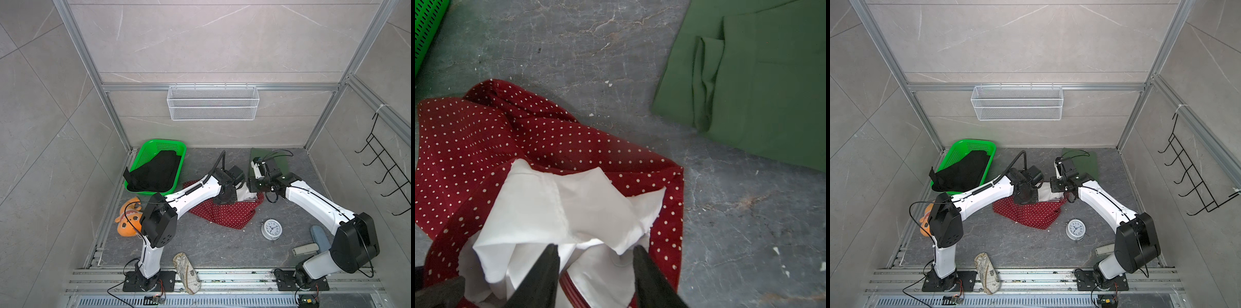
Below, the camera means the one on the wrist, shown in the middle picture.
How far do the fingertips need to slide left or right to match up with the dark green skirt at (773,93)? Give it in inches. 8.3 inches to the right
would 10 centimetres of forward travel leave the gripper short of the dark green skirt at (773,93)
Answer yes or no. yes
